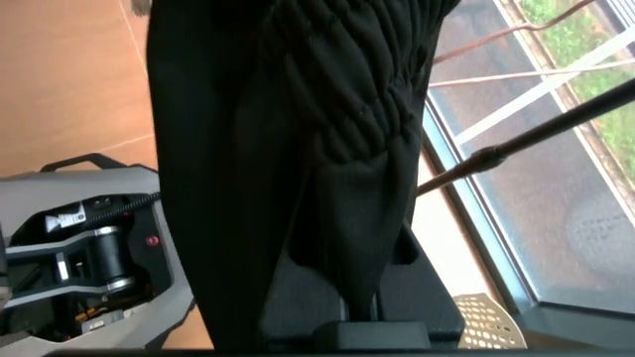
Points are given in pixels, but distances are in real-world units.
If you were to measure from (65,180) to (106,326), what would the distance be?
407 mm

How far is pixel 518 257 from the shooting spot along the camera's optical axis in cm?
126.1

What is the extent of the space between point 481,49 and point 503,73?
120 millimetres

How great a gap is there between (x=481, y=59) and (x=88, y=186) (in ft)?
4.31

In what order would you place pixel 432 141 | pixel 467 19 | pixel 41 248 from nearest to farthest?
pixel 41 248 < pixel 467 19 < pixel 432 141

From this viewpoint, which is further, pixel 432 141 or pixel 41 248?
pixel 432 141

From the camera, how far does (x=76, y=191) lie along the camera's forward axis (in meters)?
0.86

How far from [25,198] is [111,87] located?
53.8 centimetres

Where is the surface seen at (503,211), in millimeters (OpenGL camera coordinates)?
(753, -134, -1260)

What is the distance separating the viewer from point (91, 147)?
1.12 metres

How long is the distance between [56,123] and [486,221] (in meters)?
1.68

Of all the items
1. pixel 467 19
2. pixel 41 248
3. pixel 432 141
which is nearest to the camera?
pixel 41 248

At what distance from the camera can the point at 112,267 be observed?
0.86 m

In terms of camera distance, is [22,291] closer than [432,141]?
Yes

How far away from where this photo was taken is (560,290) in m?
1.15

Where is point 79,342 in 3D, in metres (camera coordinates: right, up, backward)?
(-0.576, -0.403, -0.765)

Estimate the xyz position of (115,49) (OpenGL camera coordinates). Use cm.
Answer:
(-78.4, 50.7, -123.4)

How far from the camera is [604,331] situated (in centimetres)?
92.5

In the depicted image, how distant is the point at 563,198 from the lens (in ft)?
3.29

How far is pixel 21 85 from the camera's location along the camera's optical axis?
1128mm

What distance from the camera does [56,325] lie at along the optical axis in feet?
2.76

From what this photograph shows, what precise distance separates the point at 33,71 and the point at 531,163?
1.80 metres

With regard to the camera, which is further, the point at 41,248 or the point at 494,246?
the point at 494,246
